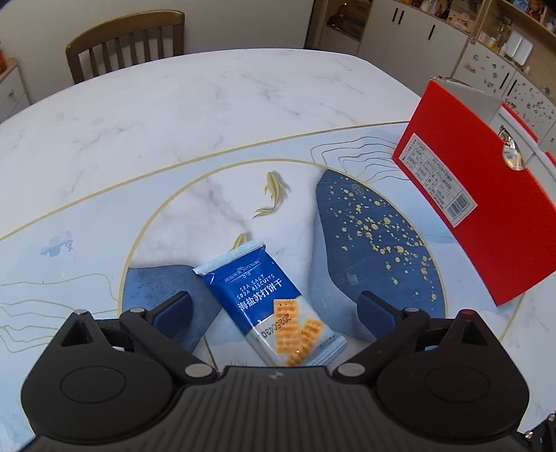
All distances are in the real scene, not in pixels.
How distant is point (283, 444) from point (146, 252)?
0.536ft

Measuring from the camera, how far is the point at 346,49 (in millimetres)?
2150

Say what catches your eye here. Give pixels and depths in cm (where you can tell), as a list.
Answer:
- wooden chair [127, 26]
- open red shoebox [479, 208]: 18.5 cm

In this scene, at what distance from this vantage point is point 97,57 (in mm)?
609

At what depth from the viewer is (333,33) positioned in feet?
7.13

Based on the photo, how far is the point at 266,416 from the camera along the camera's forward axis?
0.148ft

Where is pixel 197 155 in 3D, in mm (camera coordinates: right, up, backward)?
(-73, 71, -228)

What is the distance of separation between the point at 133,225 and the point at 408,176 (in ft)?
0.90

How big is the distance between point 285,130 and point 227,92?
10.8 centimetres

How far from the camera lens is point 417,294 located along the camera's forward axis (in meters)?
0.18

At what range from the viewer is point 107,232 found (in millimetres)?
172

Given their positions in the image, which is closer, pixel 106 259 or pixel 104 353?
pixel 104 353

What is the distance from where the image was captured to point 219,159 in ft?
0.75

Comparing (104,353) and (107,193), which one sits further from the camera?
(107,193)

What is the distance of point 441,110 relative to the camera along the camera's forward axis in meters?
0.19

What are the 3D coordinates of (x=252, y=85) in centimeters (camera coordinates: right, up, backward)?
(-3.3, 20.4, -32.1)

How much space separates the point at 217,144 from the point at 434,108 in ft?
0.71

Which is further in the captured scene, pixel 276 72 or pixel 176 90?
pixel 276 72
